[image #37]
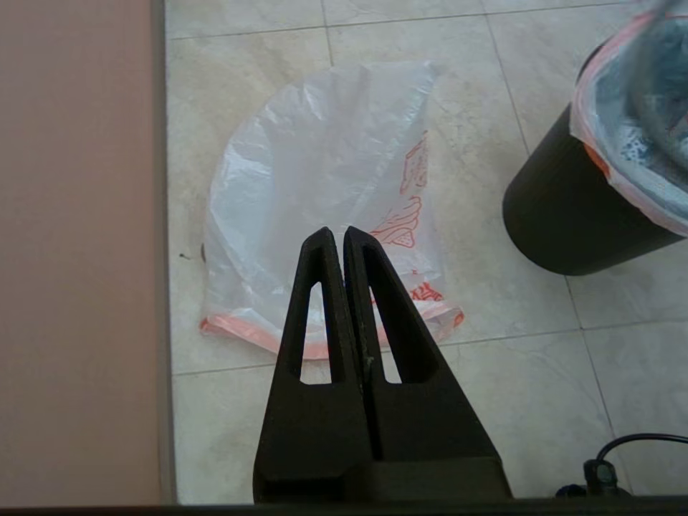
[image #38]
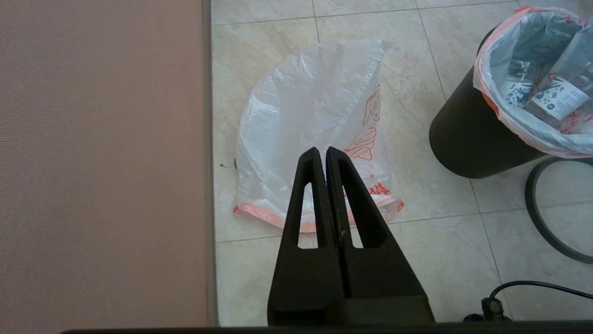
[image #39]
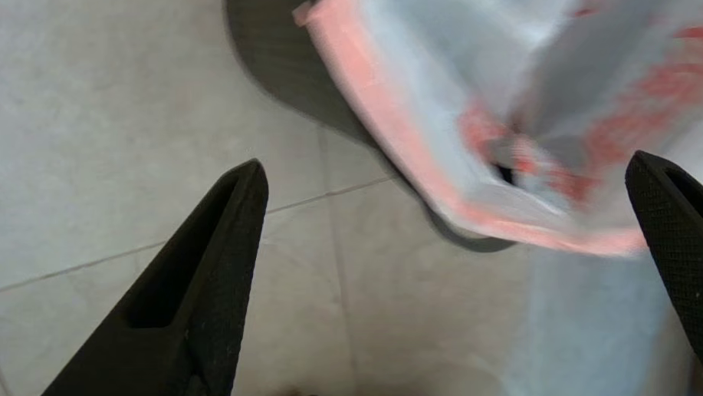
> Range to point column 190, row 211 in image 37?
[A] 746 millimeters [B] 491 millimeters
A
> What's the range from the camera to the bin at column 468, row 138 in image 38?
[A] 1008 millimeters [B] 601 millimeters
B
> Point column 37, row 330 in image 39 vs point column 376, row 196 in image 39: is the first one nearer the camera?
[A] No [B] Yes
B
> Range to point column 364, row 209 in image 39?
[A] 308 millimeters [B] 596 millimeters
B
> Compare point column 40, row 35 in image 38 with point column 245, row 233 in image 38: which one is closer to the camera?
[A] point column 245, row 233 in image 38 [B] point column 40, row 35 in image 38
B
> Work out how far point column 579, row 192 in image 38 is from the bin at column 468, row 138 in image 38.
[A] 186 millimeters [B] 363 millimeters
B
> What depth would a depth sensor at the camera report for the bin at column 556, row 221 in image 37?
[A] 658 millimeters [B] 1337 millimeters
A
